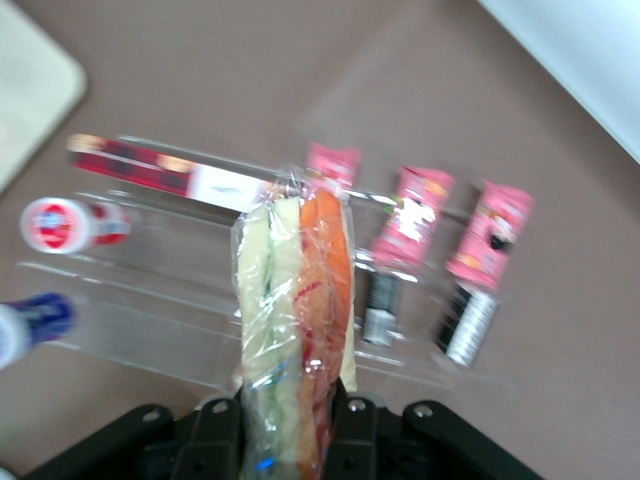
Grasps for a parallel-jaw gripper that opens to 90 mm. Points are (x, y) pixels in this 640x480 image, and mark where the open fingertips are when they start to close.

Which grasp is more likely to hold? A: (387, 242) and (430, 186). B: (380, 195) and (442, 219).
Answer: B

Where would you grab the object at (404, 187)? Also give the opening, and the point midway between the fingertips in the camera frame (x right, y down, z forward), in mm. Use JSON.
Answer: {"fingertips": [[382, 209], [433, 229]], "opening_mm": 70, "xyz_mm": [106, -26, 488]}

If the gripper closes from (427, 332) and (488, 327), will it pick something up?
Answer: Yes

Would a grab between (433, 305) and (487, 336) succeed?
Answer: Yes

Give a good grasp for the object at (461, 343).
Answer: [[433, 351], [490, 292]]

